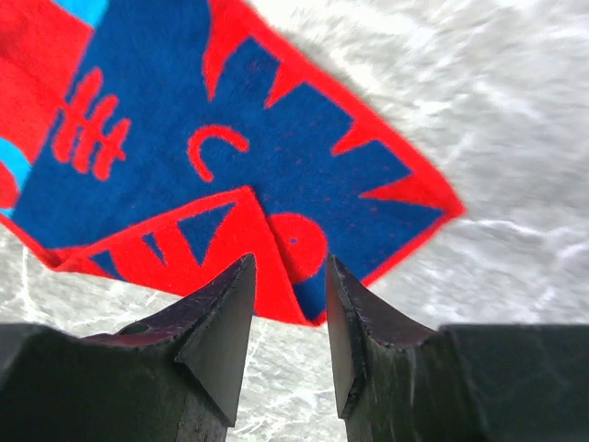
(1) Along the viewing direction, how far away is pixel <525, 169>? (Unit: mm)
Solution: about 203mm
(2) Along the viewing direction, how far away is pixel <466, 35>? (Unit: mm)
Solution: about 183mm
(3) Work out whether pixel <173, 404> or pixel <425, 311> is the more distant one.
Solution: pixel <425, 311>
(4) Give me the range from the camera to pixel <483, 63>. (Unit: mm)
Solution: about 186mm
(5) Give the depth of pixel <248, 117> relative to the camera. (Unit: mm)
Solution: about 218mm
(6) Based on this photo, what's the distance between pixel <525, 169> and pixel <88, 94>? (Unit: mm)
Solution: about 271mm
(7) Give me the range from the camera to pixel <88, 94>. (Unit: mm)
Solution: about 231mm
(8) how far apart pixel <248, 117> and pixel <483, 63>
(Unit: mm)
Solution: about 132mm
